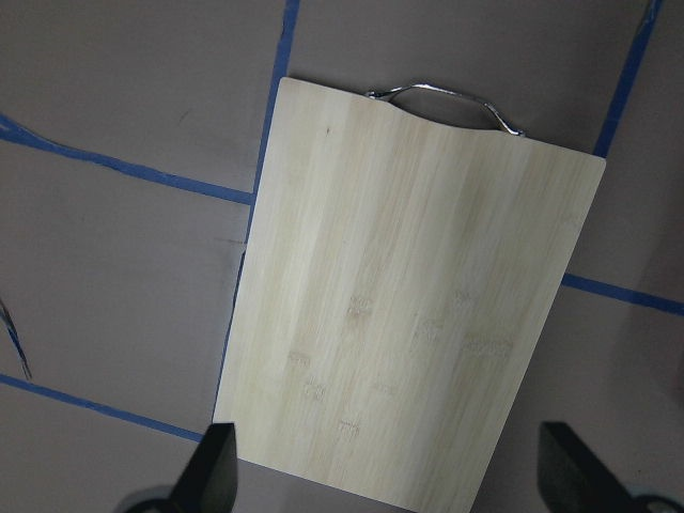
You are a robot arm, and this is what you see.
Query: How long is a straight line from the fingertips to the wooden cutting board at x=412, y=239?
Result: 0.236 m
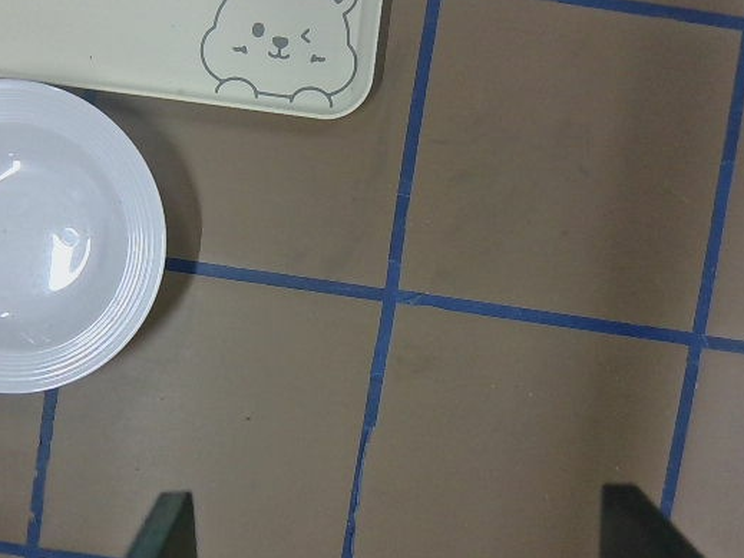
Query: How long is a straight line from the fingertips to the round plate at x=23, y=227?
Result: 0.430 m
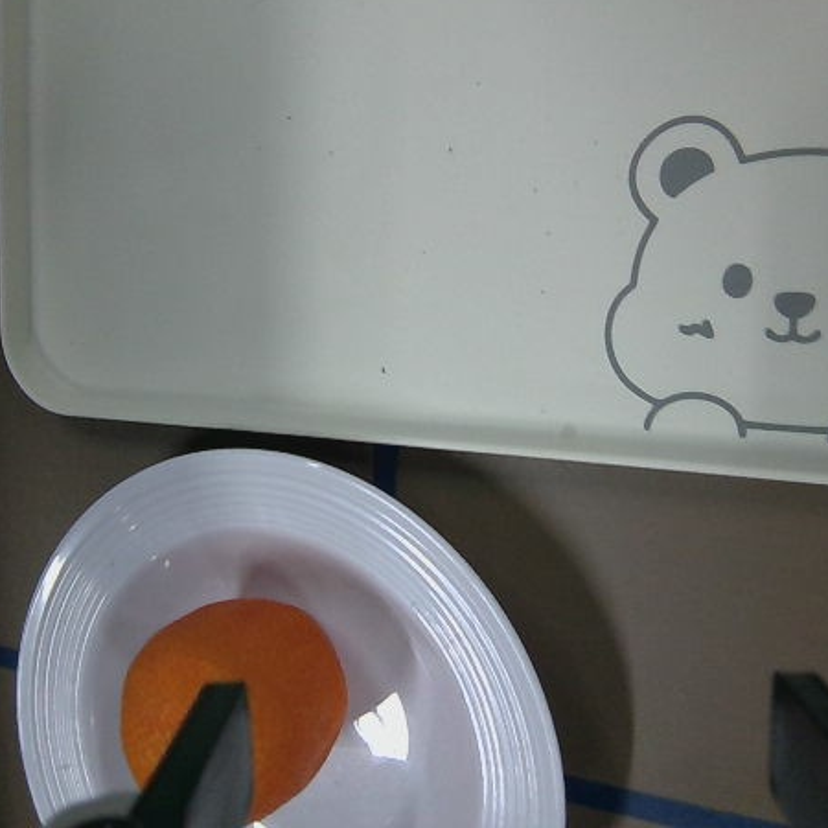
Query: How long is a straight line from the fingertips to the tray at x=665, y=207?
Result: 0.173 m
